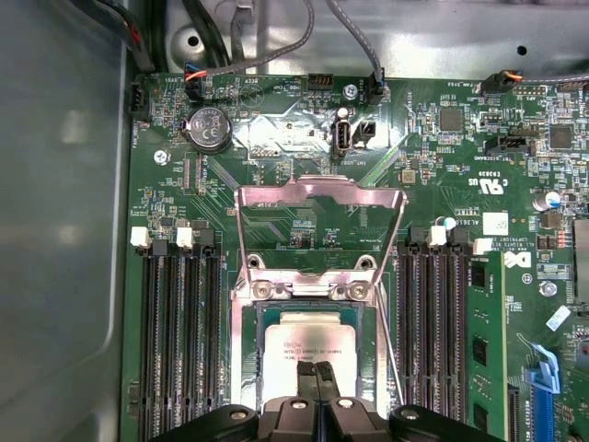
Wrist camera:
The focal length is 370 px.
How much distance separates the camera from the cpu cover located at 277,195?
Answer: 0.126 meters.
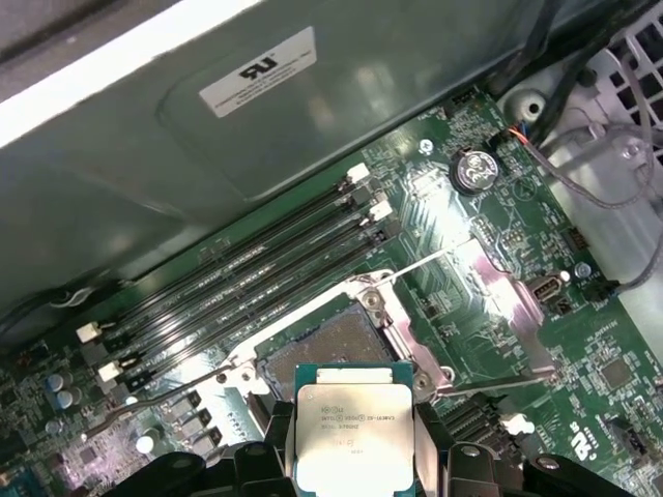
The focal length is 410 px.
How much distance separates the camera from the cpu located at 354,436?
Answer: 0.147 meters.
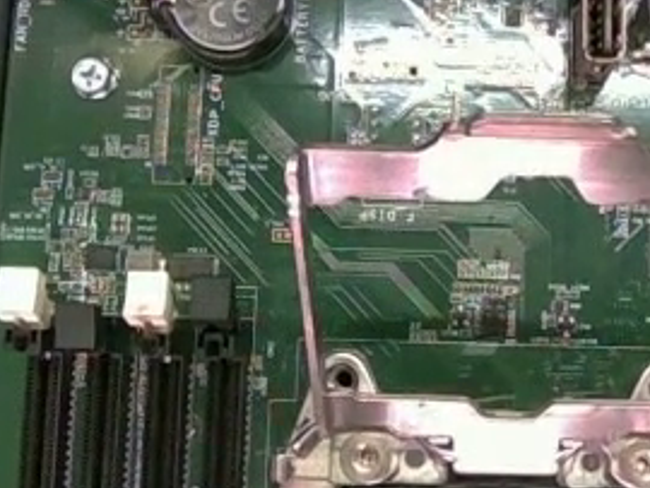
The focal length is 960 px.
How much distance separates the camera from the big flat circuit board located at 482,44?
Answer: 0.170 meters.
